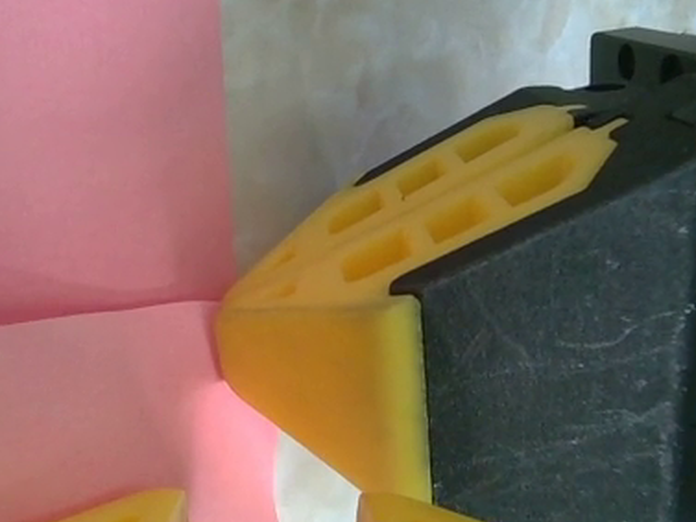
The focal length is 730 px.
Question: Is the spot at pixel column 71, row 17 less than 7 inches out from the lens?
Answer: Yes

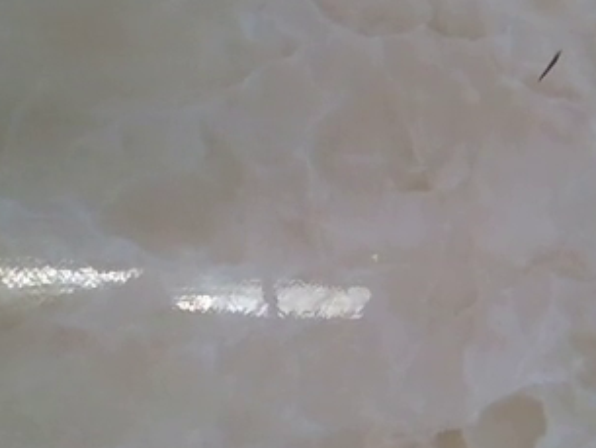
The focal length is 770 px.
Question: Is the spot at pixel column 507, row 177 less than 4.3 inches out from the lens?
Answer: No

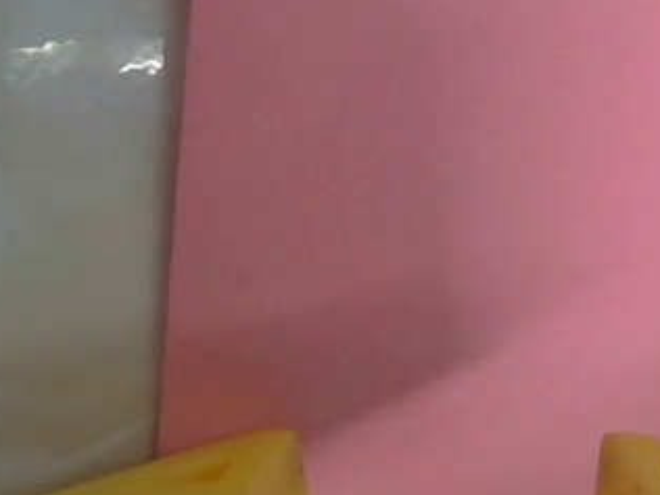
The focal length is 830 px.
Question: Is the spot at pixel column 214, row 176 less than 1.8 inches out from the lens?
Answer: No

